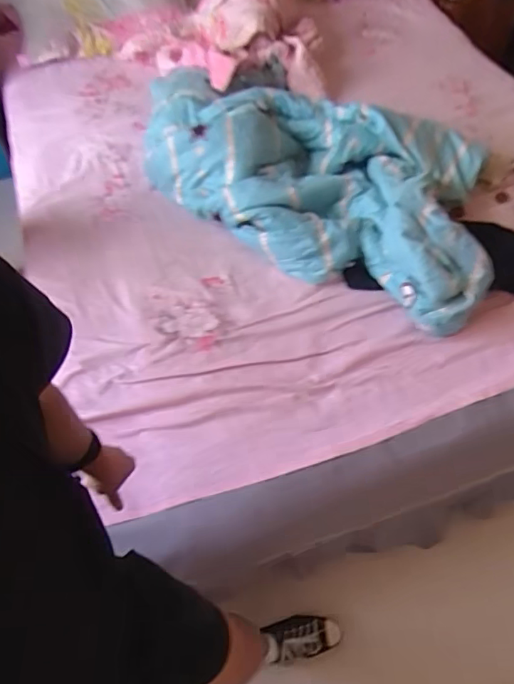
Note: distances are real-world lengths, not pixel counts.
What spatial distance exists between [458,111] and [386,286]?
738mm

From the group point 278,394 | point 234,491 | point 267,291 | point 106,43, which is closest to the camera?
point 234,491

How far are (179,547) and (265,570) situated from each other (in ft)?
1.123

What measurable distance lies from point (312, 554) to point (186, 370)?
1.750 ft

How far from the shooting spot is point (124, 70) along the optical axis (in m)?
1.535

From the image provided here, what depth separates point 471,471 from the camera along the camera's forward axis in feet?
3.615

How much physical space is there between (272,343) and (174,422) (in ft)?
0.906

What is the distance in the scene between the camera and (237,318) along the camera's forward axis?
3.903 feet

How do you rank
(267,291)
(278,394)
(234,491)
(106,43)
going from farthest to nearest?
(106,43) > (267,291) > (278,394) > (234,491)

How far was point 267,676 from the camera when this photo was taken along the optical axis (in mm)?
1175

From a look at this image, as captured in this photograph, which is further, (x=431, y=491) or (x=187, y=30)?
(x=187, y=30)

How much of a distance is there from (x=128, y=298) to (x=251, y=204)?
355 mm

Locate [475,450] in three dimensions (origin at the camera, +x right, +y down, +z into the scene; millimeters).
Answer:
(432, 214, 1036)

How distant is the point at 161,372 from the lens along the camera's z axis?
1.105 m

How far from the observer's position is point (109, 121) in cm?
145.6

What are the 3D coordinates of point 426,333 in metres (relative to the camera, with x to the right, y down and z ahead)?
(0.369, -0.019, 1.141)

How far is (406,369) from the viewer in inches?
43.54

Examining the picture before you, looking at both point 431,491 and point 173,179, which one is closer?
point 431,491

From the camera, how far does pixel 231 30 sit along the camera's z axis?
5.032 feet

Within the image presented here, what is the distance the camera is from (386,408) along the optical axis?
3.491ft

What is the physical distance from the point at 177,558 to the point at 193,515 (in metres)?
0.076

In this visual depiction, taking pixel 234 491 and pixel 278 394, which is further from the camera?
pixel 278 394

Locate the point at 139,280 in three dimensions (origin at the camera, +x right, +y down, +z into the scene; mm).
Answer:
(-276, -144, 1231)
